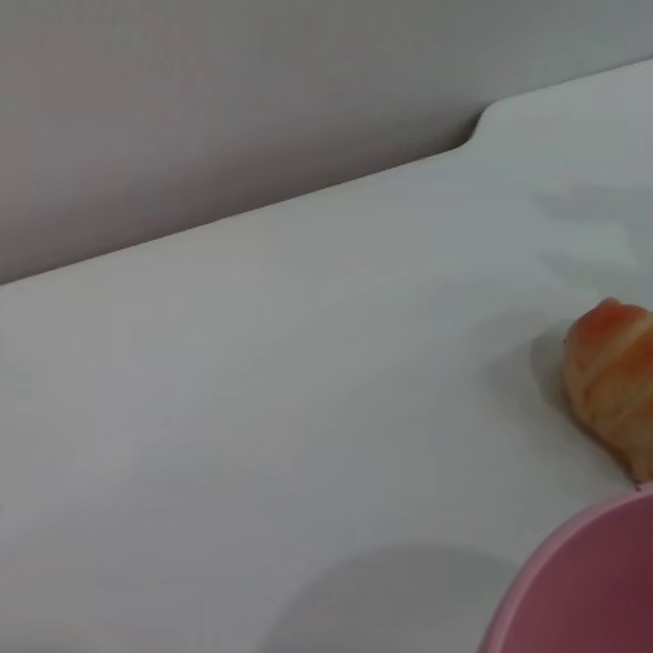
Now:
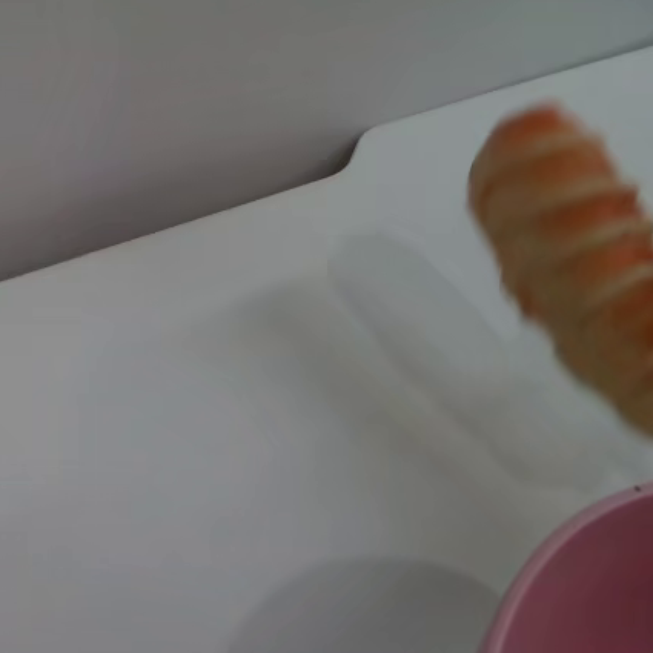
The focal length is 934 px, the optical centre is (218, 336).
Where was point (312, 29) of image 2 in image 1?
[442, 2]
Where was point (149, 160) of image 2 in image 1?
[278, 131]
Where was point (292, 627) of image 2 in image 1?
[425, 575]
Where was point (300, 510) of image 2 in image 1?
[430, 467]
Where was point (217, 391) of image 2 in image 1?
[346, 351]
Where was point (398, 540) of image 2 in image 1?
[528, 499]
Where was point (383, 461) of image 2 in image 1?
[511, 424]
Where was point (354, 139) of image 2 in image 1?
[478, 111]
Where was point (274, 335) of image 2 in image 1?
[400, 301]
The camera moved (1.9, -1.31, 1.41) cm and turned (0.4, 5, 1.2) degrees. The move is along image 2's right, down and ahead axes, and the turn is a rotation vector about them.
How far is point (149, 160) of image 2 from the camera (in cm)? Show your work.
Same point in image 1: (278, 131)
Lens distortion: small
With the camera's turn undone = (278, 131) rotated by (-0.4, -5, -1.2) degrees = (192, 138)
Parallax in x = 192 − 149 = 43 px
Pixels from centre = 192 − 218 = -26 px
Depth = (focal length × move right − pixels from centre × move ahead) ÷ parallax = (934 × 1.9 − (-26) × 1.41) ÷ 43 = (1774.6 − (-36.66)) ÷ 43 = 1811.26 ÷ 43 = 42.1 cm
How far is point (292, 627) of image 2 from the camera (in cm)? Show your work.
Same point in image 1: (425, 575)
Lens distortion: small
With the camera's turn undone = (425, 575) rotated by (-0.4, -5, -1.2) degrees = (346, 575)
Parallax in x = 346 − 292 = 54 px
Pixels from centre = 346 − 218 = 128 px
Depth = (focal length × move right − pixels from centre × move ahead) ÷ parallax = (934 × 1.9 − 128 × 1.41) ÷ 54 = (1774.6 − 180.48) ÷ 54 = 1594.12 ÷ 54 = 29.5 cm
